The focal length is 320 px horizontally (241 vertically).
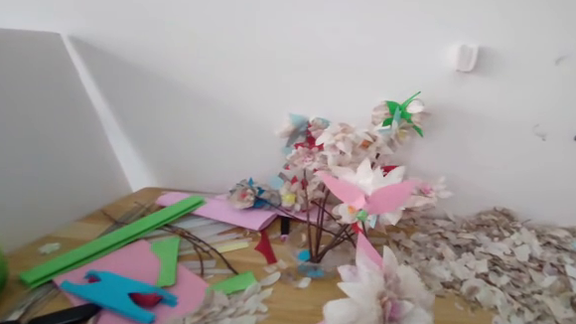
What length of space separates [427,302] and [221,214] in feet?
1.613

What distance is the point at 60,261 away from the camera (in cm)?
62.0

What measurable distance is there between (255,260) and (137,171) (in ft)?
1.403

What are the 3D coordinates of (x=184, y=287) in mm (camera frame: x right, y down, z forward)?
(-128, 218, 537)

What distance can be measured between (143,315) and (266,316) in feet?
0.469

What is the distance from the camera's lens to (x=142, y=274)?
563 mm

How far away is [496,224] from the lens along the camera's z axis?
564 millimetres

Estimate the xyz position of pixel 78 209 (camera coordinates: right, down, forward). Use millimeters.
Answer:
(-448, 124, 901)

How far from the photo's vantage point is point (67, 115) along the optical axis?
2.610 feet

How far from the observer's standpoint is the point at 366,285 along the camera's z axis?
236 mm

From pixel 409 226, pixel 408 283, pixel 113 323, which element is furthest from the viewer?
pixel 409 226

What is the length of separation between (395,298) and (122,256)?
48.6cm

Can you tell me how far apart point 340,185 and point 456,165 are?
0.406m

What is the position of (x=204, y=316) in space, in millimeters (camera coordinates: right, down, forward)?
(-91, 243, 488)

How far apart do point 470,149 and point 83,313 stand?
63.0cm

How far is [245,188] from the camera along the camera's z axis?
667 millimetres

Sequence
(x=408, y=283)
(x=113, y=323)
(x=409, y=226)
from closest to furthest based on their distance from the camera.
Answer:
(x=408, y=283), (x=113, y=323), (x=409, y=226)

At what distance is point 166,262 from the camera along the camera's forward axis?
58.2 centimetres

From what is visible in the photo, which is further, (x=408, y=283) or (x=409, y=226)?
(x=409, y=226)

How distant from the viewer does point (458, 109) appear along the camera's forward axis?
50.2cm

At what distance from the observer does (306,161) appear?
56.8 cm
